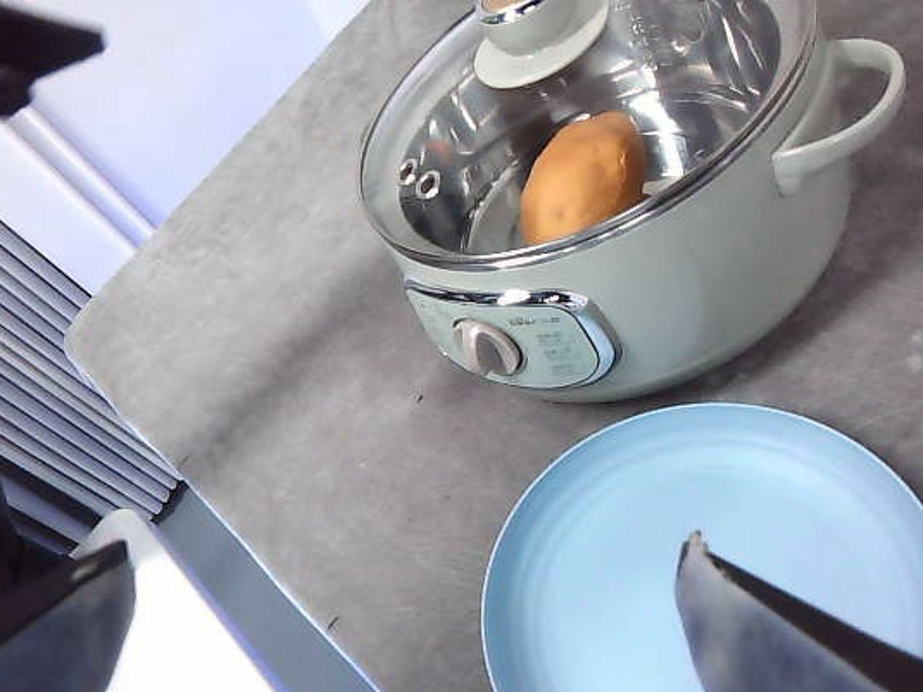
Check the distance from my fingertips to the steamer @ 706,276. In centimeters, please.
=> 27.4
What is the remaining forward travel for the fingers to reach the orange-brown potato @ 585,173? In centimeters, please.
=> 31.0
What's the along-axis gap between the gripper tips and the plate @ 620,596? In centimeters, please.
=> 20.6
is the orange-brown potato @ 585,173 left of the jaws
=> Nope
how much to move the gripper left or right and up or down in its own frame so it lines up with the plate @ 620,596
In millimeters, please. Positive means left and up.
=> [-104, -149]
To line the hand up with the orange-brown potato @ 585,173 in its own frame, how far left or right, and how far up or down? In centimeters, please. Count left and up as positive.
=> [-9.3, 4.1]
